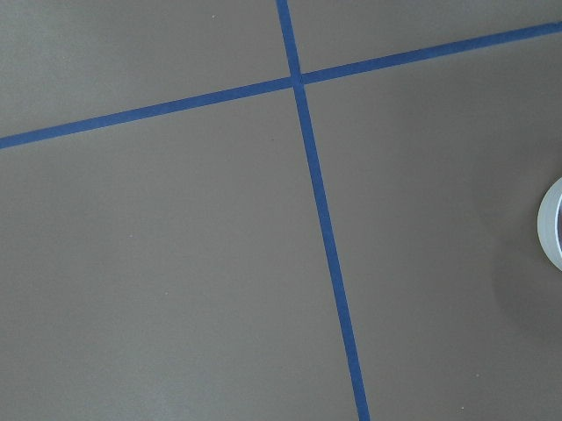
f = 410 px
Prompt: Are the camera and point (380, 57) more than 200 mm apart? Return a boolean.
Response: True

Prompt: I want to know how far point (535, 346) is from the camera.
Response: 362 mm.

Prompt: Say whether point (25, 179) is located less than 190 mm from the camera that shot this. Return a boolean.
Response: False

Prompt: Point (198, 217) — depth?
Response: 373 mm.

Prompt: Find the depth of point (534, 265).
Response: 361 mm.

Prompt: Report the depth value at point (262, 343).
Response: 372 mm.

